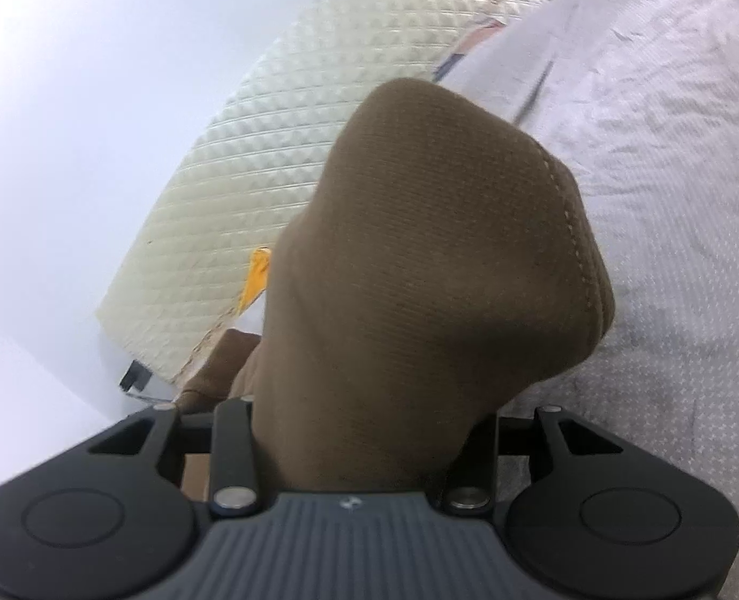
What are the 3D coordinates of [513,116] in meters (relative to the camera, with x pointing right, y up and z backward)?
(0.239, 0.299, -0.575)

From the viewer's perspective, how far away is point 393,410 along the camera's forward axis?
2.73 inches

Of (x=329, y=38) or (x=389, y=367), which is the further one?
(x=329, y=38)

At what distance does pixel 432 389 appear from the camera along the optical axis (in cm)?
6.8

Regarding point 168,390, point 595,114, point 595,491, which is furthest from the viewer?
point 168,390

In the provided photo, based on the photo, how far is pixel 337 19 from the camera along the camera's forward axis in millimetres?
852

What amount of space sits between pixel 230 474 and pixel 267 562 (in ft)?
0.076

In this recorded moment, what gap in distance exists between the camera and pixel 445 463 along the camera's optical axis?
0.073 meters

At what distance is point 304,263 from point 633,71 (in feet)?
1.795

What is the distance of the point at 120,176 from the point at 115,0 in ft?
2.052

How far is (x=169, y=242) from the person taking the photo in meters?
1.019

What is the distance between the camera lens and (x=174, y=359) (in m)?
1.139

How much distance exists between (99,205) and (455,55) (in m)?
1.161

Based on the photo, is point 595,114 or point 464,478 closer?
point 464,478

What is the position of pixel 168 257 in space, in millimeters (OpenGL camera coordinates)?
(-573, 119, -1033)

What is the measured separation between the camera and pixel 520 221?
0.212 feet

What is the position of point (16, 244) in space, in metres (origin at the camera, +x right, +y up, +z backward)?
(-1.316, 0.197, -1.038)

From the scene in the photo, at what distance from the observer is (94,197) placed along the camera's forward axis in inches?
41.01

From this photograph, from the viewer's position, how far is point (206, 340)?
1.106 m

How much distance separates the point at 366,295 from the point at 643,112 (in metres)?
0.440

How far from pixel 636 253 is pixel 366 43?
0.913 meters

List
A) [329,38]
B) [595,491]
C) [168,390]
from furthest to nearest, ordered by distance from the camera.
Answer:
[168,390] > [329,38] > [595,491]
